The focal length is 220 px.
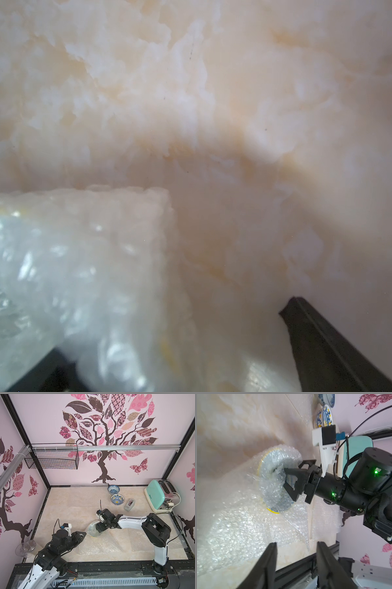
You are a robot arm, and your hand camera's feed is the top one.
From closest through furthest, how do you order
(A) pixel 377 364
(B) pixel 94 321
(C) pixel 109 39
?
(B) pixel 94 321, (A) pixel 377 364, (C) pixel 109 39

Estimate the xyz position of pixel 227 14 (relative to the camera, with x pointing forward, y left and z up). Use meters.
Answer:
(0.112, -0.017, 0.088)

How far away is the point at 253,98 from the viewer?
0.349 feet

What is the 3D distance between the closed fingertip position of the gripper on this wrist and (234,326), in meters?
0.018

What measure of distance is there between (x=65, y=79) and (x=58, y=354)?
13.9 centimetres

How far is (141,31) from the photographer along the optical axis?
0.125 m

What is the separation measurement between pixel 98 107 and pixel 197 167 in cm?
7.0

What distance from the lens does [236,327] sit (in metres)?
0.104

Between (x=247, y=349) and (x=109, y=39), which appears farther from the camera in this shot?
(x=109, y=39)

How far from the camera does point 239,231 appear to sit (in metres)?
0.105

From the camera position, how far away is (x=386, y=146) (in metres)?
0.091

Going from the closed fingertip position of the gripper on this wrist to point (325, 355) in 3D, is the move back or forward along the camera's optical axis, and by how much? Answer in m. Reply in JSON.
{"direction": "back", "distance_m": 0.027}

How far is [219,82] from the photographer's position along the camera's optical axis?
0.111 m

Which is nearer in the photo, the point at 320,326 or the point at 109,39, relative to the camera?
the point at 320,326

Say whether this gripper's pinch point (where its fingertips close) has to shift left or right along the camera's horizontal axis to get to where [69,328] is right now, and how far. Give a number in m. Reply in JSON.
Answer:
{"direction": "left", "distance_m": 0.040}

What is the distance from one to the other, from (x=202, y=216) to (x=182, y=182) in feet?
0.064

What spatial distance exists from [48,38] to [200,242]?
15.7 centimetres

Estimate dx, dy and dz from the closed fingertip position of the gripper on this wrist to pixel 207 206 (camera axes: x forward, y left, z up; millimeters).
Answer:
(14, -2, 44)

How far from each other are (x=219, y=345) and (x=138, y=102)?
124mm

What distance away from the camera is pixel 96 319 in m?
0.063

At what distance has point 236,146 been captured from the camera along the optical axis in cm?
10.8

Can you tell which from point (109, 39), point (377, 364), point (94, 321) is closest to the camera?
point (94, 321)

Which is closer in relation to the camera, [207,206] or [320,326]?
[320,326]

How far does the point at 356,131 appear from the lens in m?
0.094

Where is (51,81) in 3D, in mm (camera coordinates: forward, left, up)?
(141, 92, 68)

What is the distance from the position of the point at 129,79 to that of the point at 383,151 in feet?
0.430

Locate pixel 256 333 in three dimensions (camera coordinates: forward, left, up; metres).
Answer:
(0.101, -0.028, -0.058)
